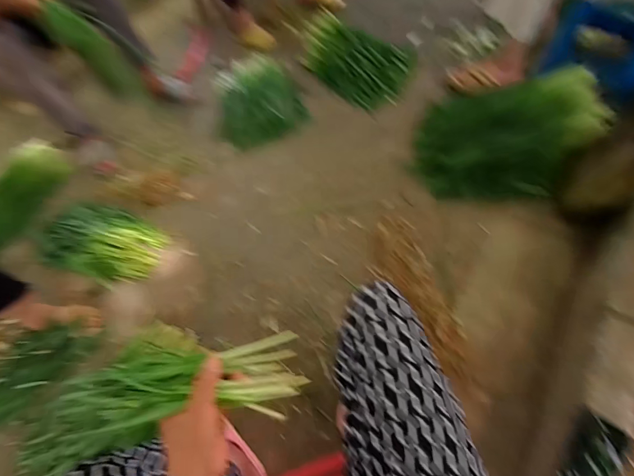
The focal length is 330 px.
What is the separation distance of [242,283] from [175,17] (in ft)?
5.456

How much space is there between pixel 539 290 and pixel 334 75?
1092mm

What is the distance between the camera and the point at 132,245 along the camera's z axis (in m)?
1.007

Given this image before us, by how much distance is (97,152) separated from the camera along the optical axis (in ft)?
4.258

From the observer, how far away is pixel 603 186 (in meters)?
0.836

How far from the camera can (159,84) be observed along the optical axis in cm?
140.1

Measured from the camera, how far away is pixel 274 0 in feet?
5.530

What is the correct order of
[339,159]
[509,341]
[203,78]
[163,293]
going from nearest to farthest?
[509,341], [163,293], [339,159], [203,78]

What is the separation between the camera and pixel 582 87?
868 millimetres

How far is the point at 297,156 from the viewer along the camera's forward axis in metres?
1.185

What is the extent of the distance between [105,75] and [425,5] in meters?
1.417

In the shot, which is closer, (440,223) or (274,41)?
(440,223)

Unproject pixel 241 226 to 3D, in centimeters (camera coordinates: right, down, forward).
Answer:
(-24.3, -3.6, 104.2)

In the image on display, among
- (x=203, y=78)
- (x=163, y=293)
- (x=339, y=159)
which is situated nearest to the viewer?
(x=163, y=293)

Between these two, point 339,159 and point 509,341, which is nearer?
point 509,341

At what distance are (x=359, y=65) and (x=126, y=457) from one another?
1400mm

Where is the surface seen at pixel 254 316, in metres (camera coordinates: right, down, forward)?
(-0.178, 0.219, 0.919)

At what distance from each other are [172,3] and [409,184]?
170.5 cm

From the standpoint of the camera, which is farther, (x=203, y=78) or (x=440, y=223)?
(x=203, y=78)

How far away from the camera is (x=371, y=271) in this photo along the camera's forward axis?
92.4 cm

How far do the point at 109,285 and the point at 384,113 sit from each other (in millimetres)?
1101

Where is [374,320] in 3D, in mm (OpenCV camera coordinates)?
(80, 115, 459)

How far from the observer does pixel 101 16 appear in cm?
123.8
